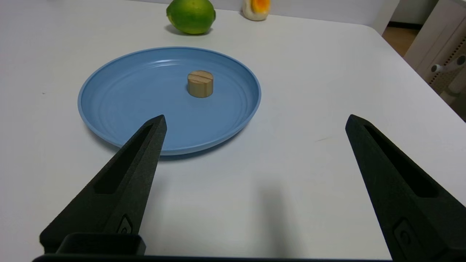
the small tan wooden cylinder breadth:
0.03 metres
the large light-blue plate distance from viewpoint:
0.27 metres
Distance (the small tan wooden cylinder at [200, 84], the large light-blue plate at [120, 108]):
0.09 metres
depth to the small tan wooden cylinder:
0.28 metres
